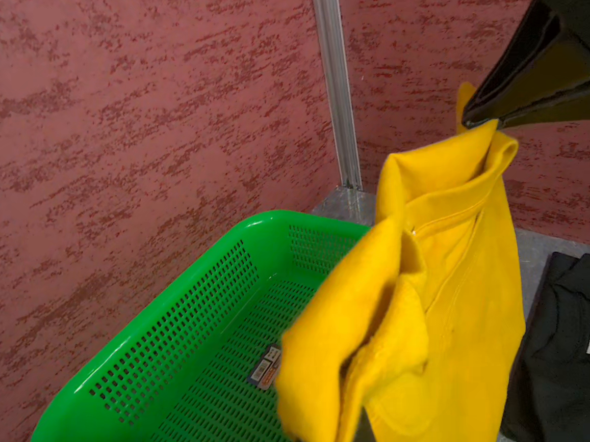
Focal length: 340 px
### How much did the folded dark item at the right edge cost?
The photo doesn't show its price, so I can't tell.

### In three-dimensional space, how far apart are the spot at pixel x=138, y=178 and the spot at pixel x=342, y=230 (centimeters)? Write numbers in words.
Twenty-seven centimetres.

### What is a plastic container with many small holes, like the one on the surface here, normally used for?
Holding or carrying items

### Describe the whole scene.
A dark gripper holds up a piece of yellow fabric near a green perforated basket with a small label-like item inside. A folded dark item lies on the grey surface to the right. Behind them are mottled reddish walls with a metallic strip at the corner.

